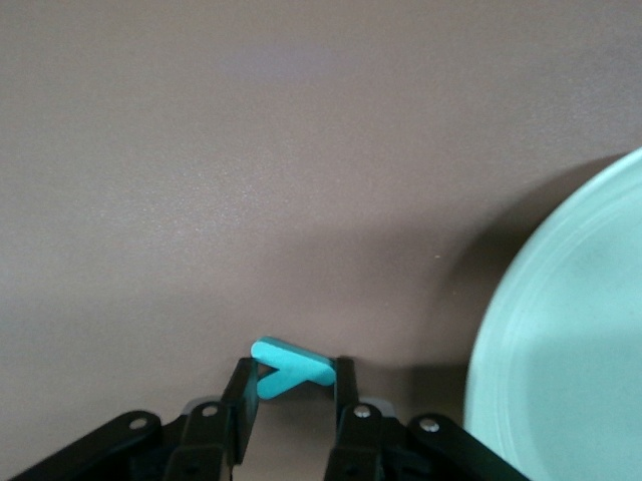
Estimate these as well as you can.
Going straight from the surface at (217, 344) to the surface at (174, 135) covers 89 mm.
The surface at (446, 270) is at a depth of 151 mm.
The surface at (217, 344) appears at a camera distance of 163 mm.
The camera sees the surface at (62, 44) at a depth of 164 mm.
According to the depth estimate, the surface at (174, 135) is 161 mm from the camera.
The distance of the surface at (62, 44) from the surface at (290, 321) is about 153 mm.
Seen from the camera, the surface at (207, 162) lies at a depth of 160 mm.
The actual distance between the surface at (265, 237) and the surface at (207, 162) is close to 39 mm.
